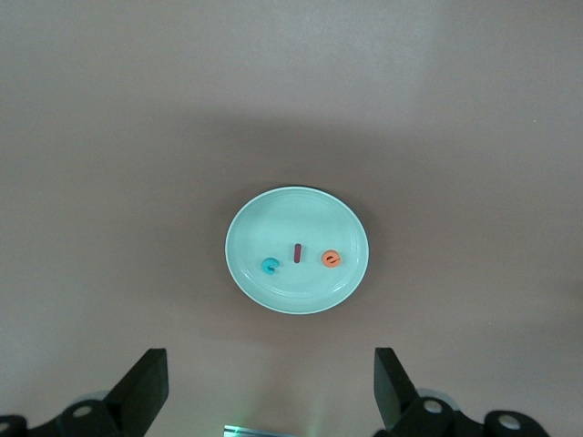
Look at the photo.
Q1. What is the remaining forward travel for the fingers to reach the green plate located at (274, 228)? (in centimetres)
A1. About 33.4 cm.

Q2. Need the vertical delta between the gripper's pointing axis and the green plate located at (274, 228) in end-effector coordinates. (in centimetres)
A2. 2.4 cm up.

